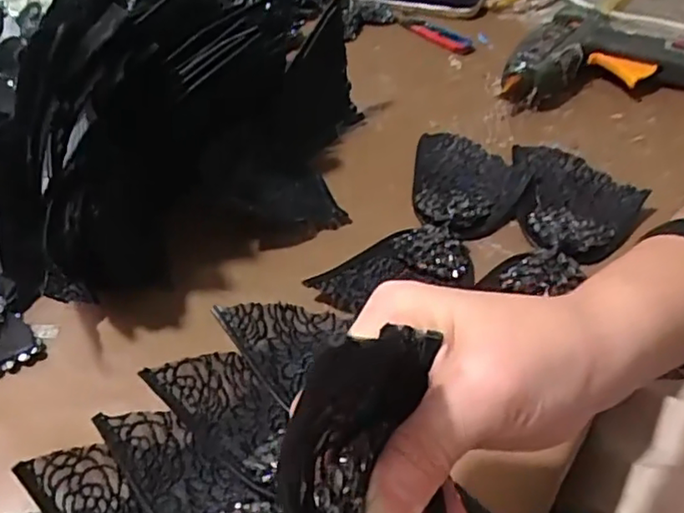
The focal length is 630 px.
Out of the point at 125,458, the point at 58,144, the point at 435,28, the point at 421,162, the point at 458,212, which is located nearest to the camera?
the point at 125,458

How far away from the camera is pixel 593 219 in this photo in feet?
1.553

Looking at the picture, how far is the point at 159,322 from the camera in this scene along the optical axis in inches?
16.27

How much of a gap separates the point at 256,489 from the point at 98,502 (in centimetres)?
7.8

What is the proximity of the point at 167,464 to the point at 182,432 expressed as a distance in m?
0.018

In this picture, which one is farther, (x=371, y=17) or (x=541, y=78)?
(x=371, y=17)

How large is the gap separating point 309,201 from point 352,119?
128 mm

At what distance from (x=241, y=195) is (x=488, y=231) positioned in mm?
184

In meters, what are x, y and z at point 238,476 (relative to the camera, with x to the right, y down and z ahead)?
(-0.054, 0.114, 0.323)

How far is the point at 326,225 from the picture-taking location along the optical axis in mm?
476

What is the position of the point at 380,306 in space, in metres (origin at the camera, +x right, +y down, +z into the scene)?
(0.014, 0.018, 0.233)

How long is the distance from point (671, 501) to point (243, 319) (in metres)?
0.287

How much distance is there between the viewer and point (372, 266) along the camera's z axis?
0.441 m

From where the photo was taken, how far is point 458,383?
208mm

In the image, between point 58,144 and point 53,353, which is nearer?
point 58,144

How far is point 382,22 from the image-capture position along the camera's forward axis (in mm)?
721

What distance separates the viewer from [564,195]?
492 millimetres

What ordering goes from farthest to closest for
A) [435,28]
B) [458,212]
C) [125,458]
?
[435,28] > [458,212] > [125,458]

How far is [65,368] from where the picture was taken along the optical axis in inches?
15.06

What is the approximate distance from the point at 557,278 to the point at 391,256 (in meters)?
0.109

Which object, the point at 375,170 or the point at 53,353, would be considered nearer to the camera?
the point at 53,353

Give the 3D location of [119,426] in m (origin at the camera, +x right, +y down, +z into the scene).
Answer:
(-0.113, 0.086, 0.311)

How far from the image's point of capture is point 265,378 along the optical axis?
14.16 inches
